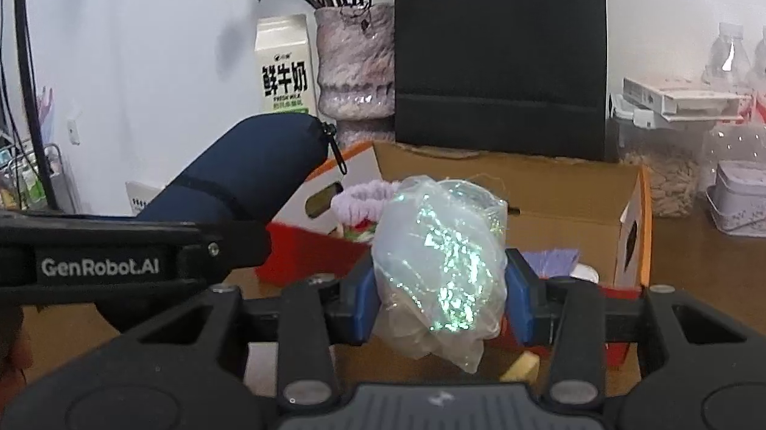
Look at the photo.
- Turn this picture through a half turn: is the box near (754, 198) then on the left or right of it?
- left
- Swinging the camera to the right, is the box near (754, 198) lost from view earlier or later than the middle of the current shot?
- later
